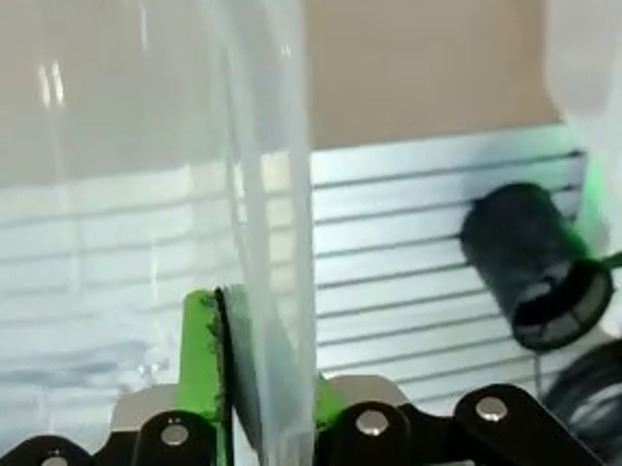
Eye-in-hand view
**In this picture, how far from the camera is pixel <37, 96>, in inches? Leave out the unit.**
10.9

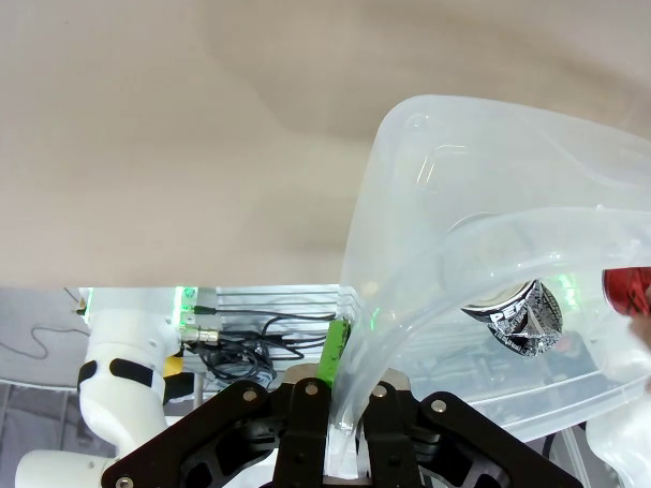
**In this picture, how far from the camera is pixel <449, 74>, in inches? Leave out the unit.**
9.7

